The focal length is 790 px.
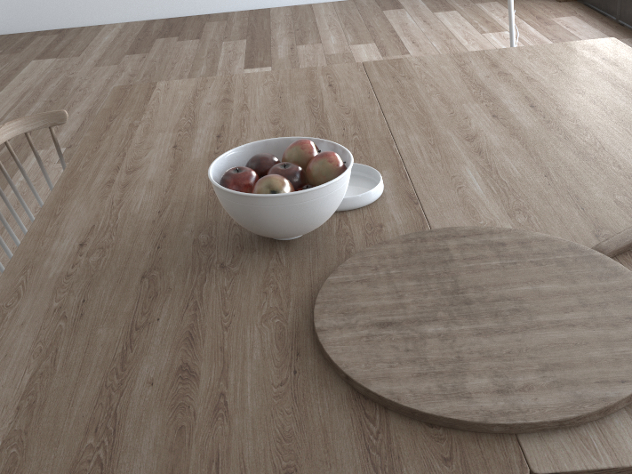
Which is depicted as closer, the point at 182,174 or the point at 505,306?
the point at 505,306

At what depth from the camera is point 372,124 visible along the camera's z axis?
2.31 metres

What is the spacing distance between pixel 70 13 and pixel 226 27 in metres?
1.67

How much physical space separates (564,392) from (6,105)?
4936 mm

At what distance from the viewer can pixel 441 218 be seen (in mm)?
1763

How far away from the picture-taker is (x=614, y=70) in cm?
257

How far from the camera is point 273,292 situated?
5.07ft

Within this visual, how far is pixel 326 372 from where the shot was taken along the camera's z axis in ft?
4.34

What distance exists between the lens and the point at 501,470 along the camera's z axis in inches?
43.8

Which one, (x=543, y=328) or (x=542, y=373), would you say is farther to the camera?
(x=543, y=328)

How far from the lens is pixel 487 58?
281 cm

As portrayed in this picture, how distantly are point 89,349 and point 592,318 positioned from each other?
34.5 inches

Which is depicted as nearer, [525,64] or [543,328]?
[543,328]

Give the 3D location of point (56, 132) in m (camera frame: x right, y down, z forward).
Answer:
(-1.60, -0.64, 4.72)

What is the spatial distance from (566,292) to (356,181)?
2.18ft

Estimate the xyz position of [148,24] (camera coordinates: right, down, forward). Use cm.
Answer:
(-159, -201, 722)

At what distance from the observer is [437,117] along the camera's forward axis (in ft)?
7.60

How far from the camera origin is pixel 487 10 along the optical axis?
6.59 m

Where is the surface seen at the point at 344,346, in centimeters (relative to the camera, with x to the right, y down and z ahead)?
(5, 18, 135)

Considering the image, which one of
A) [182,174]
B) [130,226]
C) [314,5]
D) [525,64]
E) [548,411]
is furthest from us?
[314,5]

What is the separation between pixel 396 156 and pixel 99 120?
1.05m

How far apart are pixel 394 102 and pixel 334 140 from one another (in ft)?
1.12

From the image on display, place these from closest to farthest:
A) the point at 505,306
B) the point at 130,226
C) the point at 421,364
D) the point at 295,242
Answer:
the point at 421,364 < the point at 505,306 < the point at 295,242 < the point at 130,226
